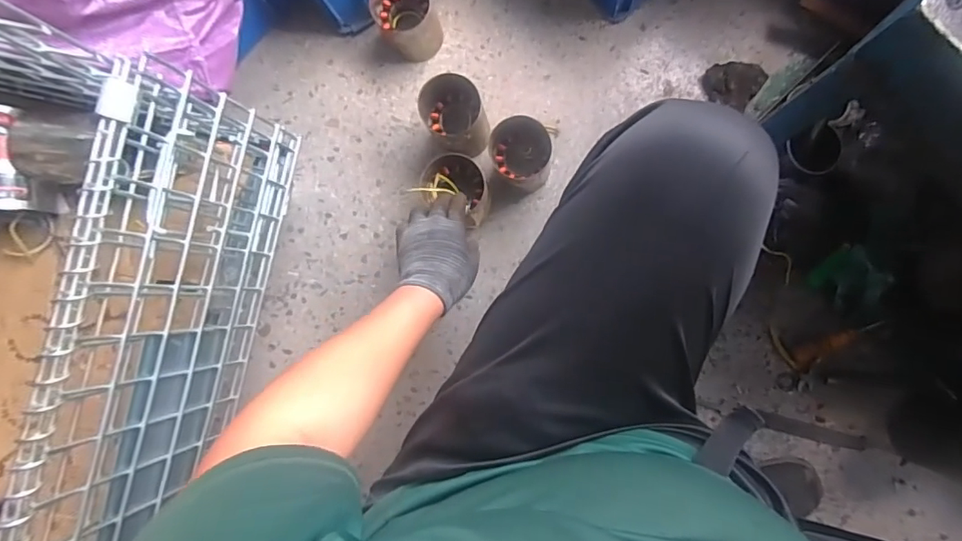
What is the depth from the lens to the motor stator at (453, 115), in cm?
78.7
